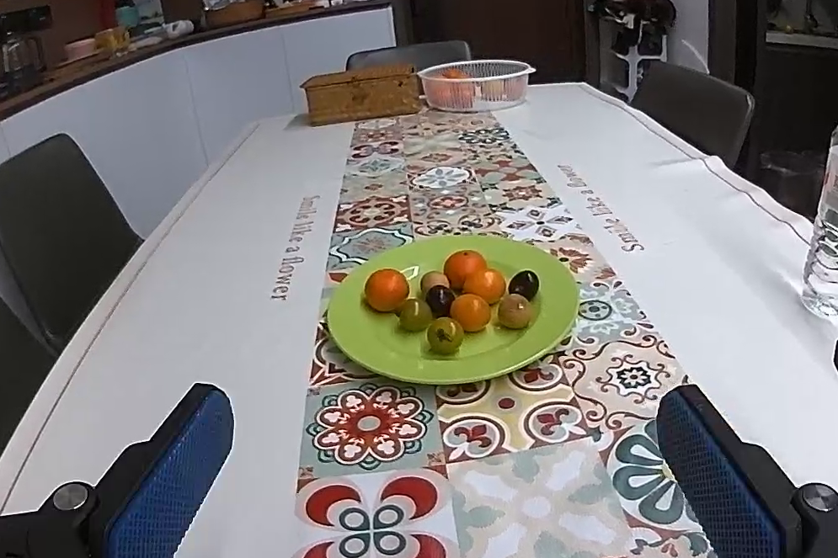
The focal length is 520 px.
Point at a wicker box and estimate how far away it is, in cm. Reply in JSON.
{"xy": [368, 93], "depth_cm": 111.3}
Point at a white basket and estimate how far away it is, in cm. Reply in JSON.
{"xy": [490, 85], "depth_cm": 109.2}
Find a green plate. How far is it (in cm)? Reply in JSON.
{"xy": [368, 336], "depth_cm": 42.7}
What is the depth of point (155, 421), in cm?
36.1
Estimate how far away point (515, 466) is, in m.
0.309
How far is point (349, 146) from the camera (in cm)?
96.8
